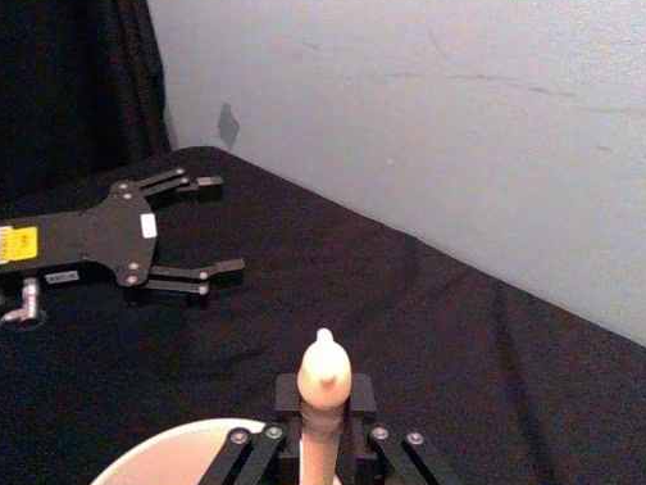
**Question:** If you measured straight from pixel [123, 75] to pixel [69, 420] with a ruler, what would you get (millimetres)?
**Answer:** 661 millimetres

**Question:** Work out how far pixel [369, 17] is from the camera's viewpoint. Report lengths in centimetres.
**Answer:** 48 centimetres

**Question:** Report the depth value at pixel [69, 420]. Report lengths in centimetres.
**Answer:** 36 centimetres

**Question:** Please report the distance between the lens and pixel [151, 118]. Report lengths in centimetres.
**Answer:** 90 centimetres

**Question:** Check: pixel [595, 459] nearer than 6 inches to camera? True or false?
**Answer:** false

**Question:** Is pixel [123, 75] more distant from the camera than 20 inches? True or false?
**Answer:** true

